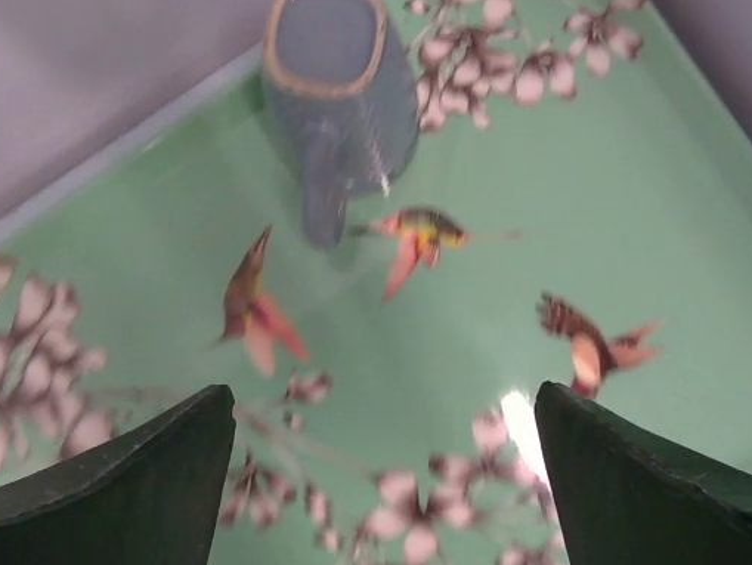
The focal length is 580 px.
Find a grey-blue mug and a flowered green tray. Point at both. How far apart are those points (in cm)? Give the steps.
Grey-blue mug: pixel (339, 98), depth ≈ 20.0 cm
Flowered green tray: pixel (677, 269), depth ≈ 27.9 cm
Gap across the image ≈ 16.5 cm
Depth gap = 27.9 - 20.0 = 7.9 cm
Straight-line distance = √(gap across the image² + depth gap²) = √(16.5² + 7.9²) = 18.3 cm
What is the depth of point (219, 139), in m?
0.289
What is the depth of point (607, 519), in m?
0.103
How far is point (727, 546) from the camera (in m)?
0.066
